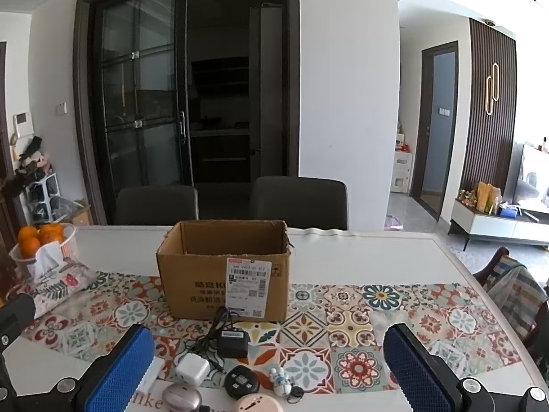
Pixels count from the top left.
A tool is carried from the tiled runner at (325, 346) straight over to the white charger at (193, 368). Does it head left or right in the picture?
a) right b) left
b
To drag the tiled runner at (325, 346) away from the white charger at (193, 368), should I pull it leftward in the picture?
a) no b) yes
a
